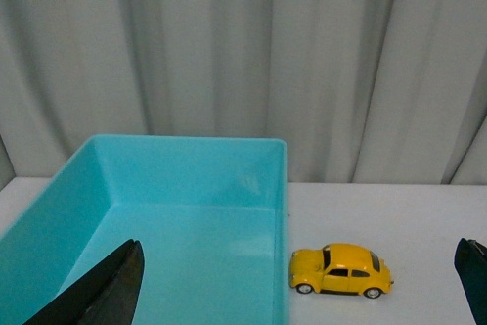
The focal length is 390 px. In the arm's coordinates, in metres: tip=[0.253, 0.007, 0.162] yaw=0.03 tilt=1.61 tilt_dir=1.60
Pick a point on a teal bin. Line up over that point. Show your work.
Teal bin: pixel (186, 143)
Spot straight below the gripper: below the picture
Error right in the picture: about -0.090 m
Error up in the picture: about 0.347 m
Picture right, in the arm's axes = (cos(yaw), sin(yaw)) = (cos(0.03), sin(0.03)) = (1.000, 0.030)
Picture up, in the arm's axes = (-sin(yaw), cos(yaw)) = (-0.030, 1.000)
Move = error right * picture right + error up * picture up = -0.090 * (1.000, 0.030) + 0.347 * (-0.030, 1.000) = (-0.100, 0.344) m
New position = tip + move = (0.253, 0.007) + (-0.100, 0.344) = (0.153, 0.351) m
Distance to move = sqrt((-0.100)^2 + 0.344^2) = 0.358 m
Lined up already (within 0.02 m)? 0.358 >= 0.02, so no
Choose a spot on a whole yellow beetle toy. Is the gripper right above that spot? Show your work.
Whole yellow beetle toy: pixel (340, 271)
Spot straight below the gripper: below the picture
Error right in the picture: about 0.079 m
Error up in the picture: about 0.210 m
Picture right, in the arm's axes = (cos(yaw), sin(yaw)) = (cos(0.03), sin(0.03)) = (1.000, 0.030)
Picture up, in the arm's axes = (-sin(yaw), cos(yaw)) = (-0.030, 1.000)
Move = error right * picture right + error up * picture up = 0.079 * (1.000, 0.030) + 0.210 * (-0.030, 1.000) = (0.073, 0.212) m
New position = tip + move = (0.253, 0.007) + (0.073, 0.212) = (0.326, 0.219) m
Distance to move = sqrt(0.073^2 + 0.212^2) = 0.224 m
Lined up (within 0.02 m)? 0.224 >= 0.02, so no
